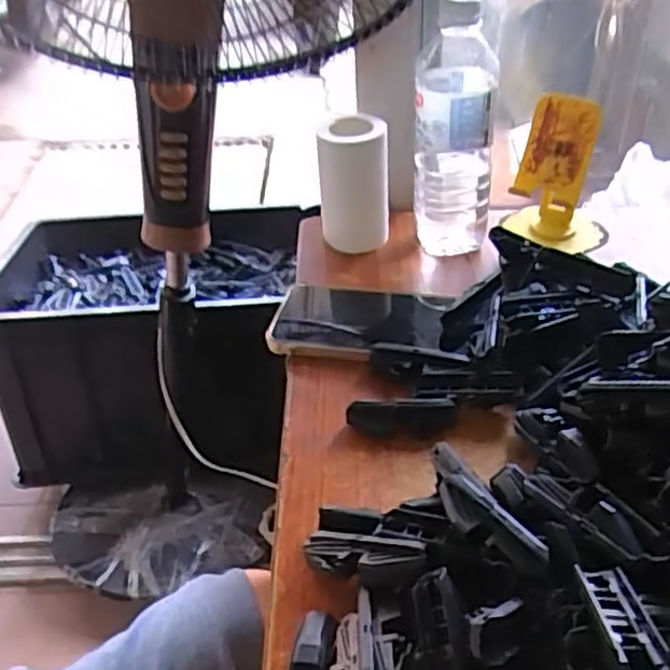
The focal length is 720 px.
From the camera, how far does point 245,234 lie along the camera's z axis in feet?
4.473

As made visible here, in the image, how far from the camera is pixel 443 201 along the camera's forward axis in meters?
0.638

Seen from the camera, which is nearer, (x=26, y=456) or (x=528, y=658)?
(x=528, y=658)

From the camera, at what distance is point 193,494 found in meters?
1.146

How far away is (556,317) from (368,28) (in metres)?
0.286

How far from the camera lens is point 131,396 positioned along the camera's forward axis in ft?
3.642

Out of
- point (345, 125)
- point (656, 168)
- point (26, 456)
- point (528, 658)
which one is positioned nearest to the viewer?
point (528, 658)

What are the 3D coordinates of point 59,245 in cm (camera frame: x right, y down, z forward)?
(-50.4, -16.4, 138.5)

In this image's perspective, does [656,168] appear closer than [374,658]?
No

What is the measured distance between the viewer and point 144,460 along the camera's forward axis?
1173 millimetres

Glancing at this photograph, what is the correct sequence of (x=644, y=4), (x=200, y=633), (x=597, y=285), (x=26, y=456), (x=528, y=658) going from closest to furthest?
(x=528, y=658) → (x=200, y=633) → (x=597, y=285) → (x=26, y=456) → (x=644, y=4)

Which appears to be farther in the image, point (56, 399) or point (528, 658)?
point (56, 399)

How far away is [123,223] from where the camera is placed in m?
1.350

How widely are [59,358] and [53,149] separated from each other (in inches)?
55.91

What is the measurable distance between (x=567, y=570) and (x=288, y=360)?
0.282 meters

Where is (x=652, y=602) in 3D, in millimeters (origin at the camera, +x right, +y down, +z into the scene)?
(138, 116, 300)

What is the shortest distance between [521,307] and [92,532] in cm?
81.2

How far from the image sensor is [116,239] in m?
1.366

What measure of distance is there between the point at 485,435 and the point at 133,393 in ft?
2.449

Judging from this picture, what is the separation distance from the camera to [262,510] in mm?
1123

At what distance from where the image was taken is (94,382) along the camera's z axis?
3.611ft

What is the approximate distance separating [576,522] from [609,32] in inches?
78.66

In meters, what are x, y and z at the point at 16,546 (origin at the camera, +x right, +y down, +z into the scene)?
(-0.474, 0.318, 1.120)
